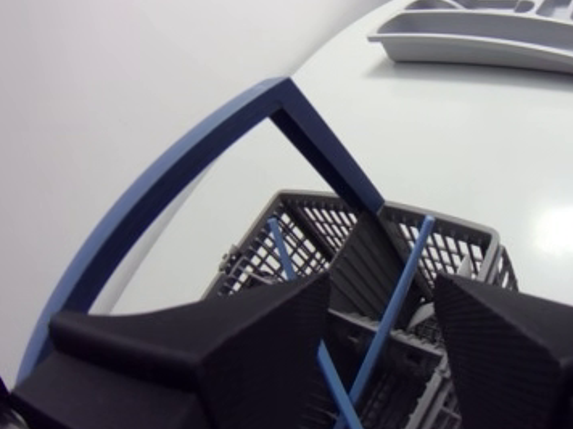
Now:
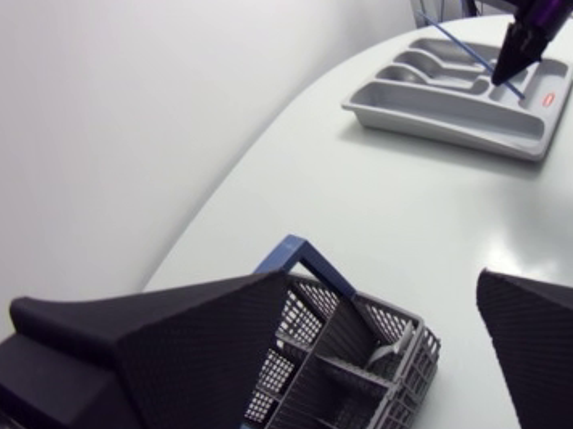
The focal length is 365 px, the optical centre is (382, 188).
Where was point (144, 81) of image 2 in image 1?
[144, 27]
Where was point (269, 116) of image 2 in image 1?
[290, 69]
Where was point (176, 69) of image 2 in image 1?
[180, 16]
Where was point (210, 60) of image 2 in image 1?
[219, 6]
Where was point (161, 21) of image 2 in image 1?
out of view
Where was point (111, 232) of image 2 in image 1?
[107, 193]
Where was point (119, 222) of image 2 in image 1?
[117, 182]
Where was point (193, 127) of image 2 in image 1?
[202, 77]
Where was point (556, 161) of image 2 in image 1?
out of view
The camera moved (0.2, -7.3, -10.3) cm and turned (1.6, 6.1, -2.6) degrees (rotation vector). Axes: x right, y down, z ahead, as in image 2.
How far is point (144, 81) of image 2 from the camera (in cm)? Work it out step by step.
In image 1: (144, 27)
Lens distortion: too large to triangulate
Depth ≈ 50.8 cm
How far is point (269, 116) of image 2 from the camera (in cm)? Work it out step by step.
In image 1: (290, 69)
Lens distortion: too large to triangulate
Depth ≈ 79.9 cm
